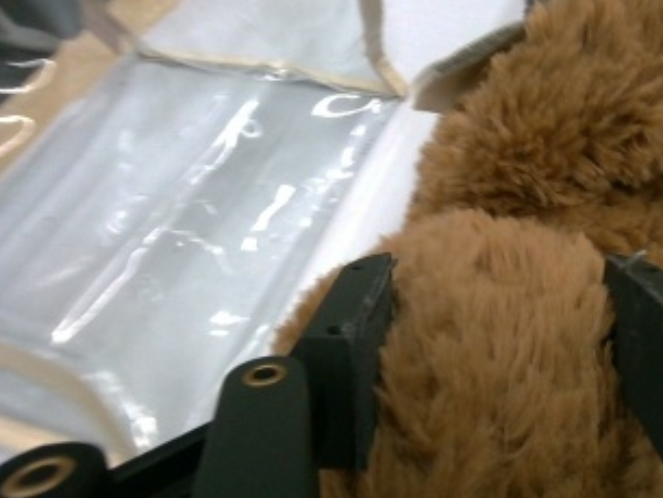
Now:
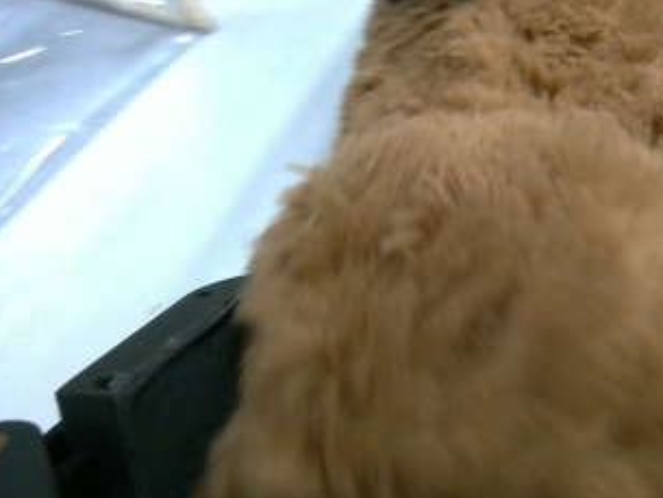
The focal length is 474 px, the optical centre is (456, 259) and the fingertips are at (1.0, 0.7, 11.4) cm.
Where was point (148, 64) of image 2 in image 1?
[361, 137]
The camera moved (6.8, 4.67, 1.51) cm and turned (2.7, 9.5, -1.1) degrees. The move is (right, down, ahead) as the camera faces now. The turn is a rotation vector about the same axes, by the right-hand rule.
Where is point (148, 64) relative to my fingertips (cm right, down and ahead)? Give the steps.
Same point in image 1: (361, 137)
Lens distortion: small
Corrected for the turn = (361, 137) rotated by (-2.7, -9.5, 1.1) degrees = (280, 153)
Shift in x = 280 - 148 = 132 px
Pixels from centre = 280 - 456 = -176 px
Depth = (focal length * move right - pixels from centre * move ahead) / shift = (474 * 6.8 - (-176) * 1.51) / 132 = (3223.2 - (-265.76)) / 132 = 3488.96 / 132 = 26.4 cm
Right of the camera ≈ -17.4 cm
Down from the camera ≈ -11.0 cm
From the fingertips = (right, down, depth) - fingertips = (-17.4, -11.0, 26.4) - (1.0, 0.7, 11.4) = (-18.4, -11.7, 15.0) cm
Between the fingers? no
